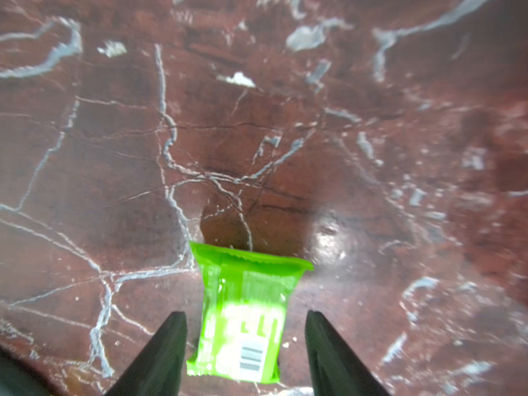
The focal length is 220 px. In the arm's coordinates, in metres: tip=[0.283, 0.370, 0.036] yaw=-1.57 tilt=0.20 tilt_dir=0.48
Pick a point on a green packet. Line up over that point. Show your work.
Green packet: pixel (251, 282)
Where the gripper would land: (247, 308)
Offset right in the picture: about 0.002 m
Offset up in the picture: about 0.014 m
Picture right, in the arm's axes = (cos(yaw), sin(yaw)) = (cos(-1.57), sin(-1.57)) = (0.001, -1.000)
Picture up, in the arm's axes = (-sin(yaw), cos(yaw)) = (1.000, 0.001)
Move = offset right * picture right + offset up * picture up = 0.002 * (0.001, -1.000) + 0.014 * (1.000, 0.001) = (0.014, -0.002) m
Target = tip + move = (0.283, 0.370) + (0.014, -0.002) = (0.297, 0.368) m
Distance to move = sqrt(0.014^2 + (-0.002)^2) = 0.014 m
Lined up before the move (within 0.02 m)? 0.014 < 0.02, so yes
